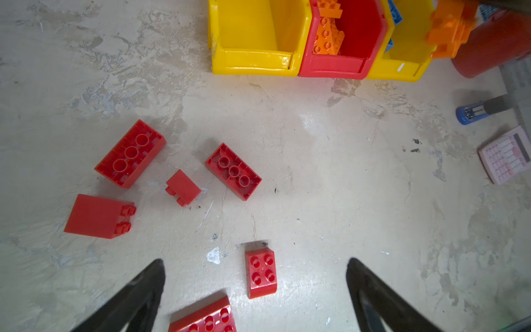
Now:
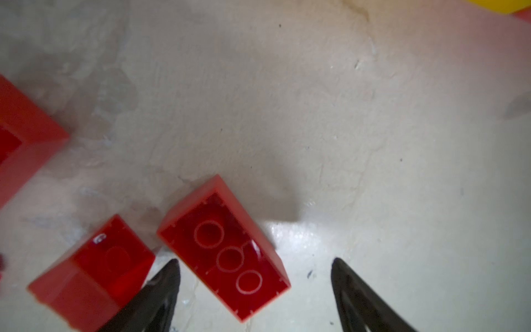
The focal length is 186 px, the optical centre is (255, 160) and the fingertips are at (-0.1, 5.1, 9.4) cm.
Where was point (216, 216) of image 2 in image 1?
[225, 154]
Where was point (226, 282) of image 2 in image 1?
[234, 181]
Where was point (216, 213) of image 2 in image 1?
[225, 153]
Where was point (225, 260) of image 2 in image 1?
[232, 172]
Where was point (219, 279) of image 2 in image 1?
[231, 181]
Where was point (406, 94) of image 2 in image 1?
[285, 106]
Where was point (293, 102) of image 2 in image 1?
[243, 117]
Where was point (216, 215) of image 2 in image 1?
[226, 153]
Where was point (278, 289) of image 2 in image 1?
[257, 181]
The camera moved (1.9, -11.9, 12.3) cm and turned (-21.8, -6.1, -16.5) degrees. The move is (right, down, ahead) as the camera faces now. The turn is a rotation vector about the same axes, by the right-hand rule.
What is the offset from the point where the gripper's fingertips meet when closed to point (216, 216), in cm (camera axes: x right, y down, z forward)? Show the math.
Match in image 1: (225, 154)
Lens distortion: small
With the camera's turn undone = (225, 154) rotated by (21.8, 6.1, 16.5) degrees = (257, 74)
Shift in y = 74 − 216 = -142 px
Pixels from centre = 74 − 160 = -86 px
Depth = (focal length × move down − pixels from centre × move ahead) ÷ shift = (186 × (-11.9) − (-86) × 12.3) ÷ (-142) = (-2213.4 − (-1057.8)) ÷ (-142) = -1155.6 ÷ (-142) = 8.1 cm
Right of the camera = (x − centre x) × depth ÷ focal length = (216 − 255) × 8.1 ÷ 186 = -1.7 cm
Down from the camera = (y − centre y) × depth ÷ focal length = (216 − 160) × 8.1 ÷ 186 = 2.4 cm
Offset = (right, down, depth) − fingertips = (-1.7, 2.4, 8.1) − (-0.1, 5.1, 9.4) = (-1.6, -2.7, -1.3) cm
Between the fingers? no
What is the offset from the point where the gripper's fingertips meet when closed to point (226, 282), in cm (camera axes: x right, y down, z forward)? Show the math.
Match in image 1: (234, 181)
Lens distortion: small
With the camera's turn undone = (234, 181) rotated by (21.8, 6.1, 16.5) degrees = (259, 106)
Shift in y = 106 − 282 = -176 px
Pixels from centre = 106 − 160 = -54 px
Depth = (focal length × move down − pixels from centre × move ahead) ÷ shift = (186 × (-11.9) − (-54) × 12.3) ÷ (-176) = (-2213.4 − (-664.2)) ÷ (-176) = -1549.2 ÷ (-176) = 8.8 cm
Right of the camera ≈ -1.4 cm
Down from the camera ≈ 5.4 cm
Offset = (right, down, depth) − fingertips = (-1.4, 5.4, 8.8) − (-0.1, 5.1, 9.4) = (-1.3, 0.3, -0.6) cm
Between the fingers? yes
